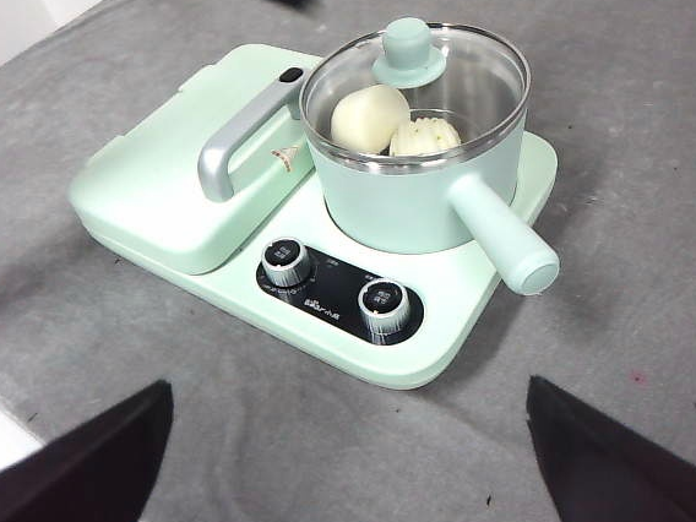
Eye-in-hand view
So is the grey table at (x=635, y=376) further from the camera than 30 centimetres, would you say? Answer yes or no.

yes

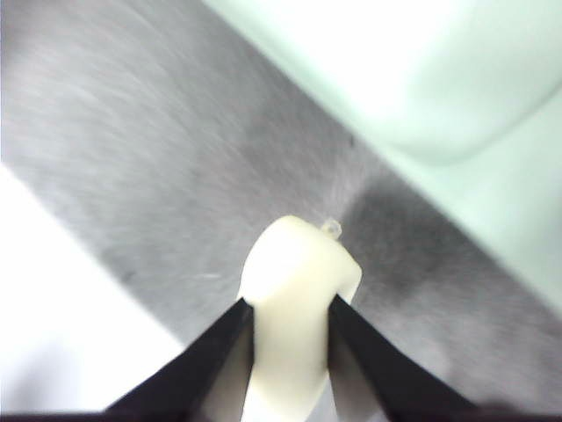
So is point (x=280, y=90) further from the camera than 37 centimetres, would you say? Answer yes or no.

no

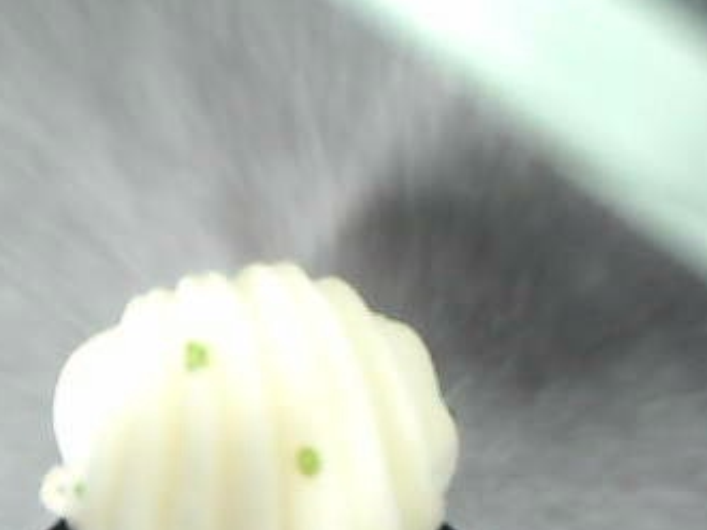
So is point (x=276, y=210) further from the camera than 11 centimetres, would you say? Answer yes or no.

yes

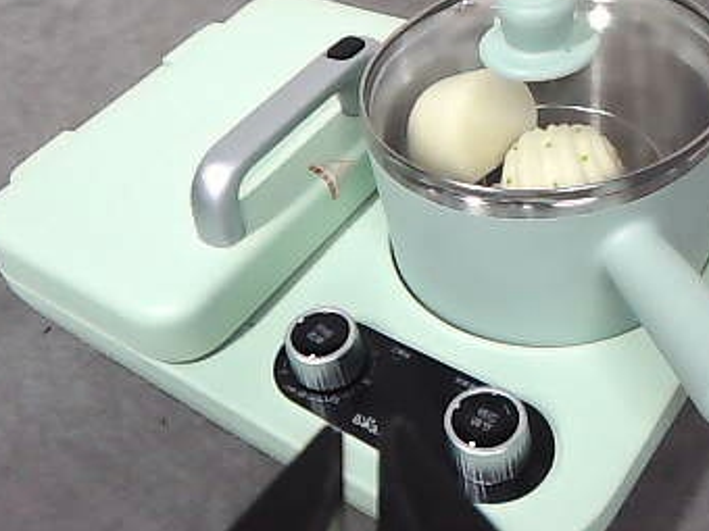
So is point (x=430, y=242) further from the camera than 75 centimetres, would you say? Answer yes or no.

no

